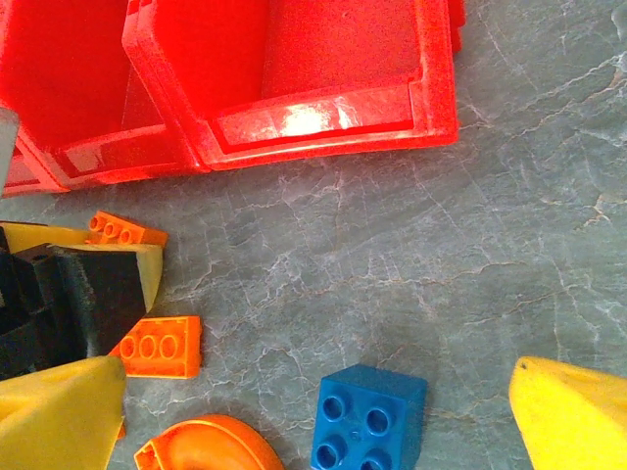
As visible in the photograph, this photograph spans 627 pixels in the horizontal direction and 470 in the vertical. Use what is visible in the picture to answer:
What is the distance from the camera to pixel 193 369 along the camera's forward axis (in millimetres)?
204

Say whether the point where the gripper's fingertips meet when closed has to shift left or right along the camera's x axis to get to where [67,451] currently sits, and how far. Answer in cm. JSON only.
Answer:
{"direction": "left", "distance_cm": 4.9}

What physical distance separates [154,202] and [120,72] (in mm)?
105

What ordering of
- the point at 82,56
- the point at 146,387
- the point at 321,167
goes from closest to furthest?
1. the point at 321,167
2. the point at 146,387
3. the point at 82,56

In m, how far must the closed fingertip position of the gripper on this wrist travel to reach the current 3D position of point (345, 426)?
0.052

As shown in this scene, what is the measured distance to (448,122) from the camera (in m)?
0.141

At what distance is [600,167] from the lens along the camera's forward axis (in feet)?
0.479

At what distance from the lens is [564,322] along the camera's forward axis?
0.466 ft

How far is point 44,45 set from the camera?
23.1 centimetres

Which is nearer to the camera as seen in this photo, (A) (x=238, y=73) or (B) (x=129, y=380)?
(A) (x=238, y=73)

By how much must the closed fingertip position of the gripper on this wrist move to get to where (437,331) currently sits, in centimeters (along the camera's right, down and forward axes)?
(5.0, 0.7, 6.8)

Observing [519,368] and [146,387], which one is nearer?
[519,368]

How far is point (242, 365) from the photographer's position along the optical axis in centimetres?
20.0

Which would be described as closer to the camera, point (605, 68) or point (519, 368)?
point (519, 368)

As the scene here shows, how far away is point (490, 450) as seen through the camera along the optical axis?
145 mm

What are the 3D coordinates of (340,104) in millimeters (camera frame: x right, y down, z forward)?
(9, -51, 152)

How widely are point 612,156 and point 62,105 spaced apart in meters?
0.293

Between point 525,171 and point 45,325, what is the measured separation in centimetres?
21.3

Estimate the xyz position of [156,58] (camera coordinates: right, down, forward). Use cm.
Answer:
(-6.8, -7.3, 16.0)

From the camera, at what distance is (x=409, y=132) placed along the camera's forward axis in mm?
147

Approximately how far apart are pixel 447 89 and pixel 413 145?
0.026m

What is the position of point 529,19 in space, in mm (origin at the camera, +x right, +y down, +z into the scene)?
(93, -94, 167)

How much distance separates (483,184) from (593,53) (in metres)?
0.067

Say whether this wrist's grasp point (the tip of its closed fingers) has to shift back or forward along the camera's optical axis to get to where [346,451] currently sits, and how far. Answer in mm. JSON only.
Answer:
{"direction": "forward", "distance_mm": 38}

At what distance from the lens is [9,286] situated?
0.537 ft

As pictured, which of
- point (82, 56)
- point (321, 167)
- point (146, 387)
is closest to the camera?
point (321, 167)

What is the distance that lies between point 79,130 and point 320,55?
164mm
